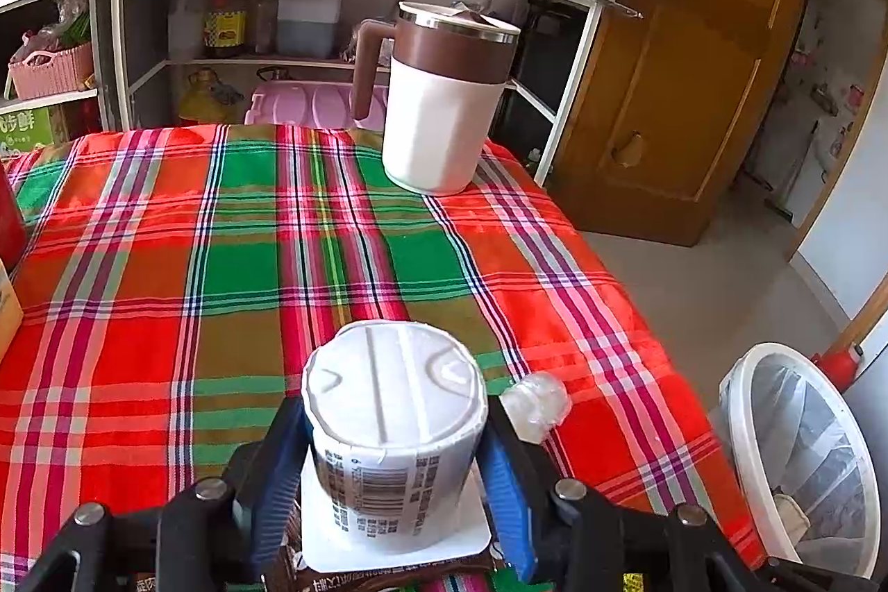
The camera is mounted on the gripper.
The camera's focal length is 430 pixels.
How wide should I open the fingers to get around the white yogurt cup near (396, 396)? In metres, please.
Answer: Best guess: 0.041 metres.
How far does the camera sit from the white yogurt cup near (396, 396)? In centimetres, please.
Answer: 9.9 centimetres, roughly.
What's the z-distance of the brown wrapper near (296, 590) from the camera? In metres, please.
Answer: 0.115 metres.
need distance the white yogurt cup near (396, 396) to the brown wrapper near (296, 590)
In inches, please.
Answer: Estimated: 3.2 inches.
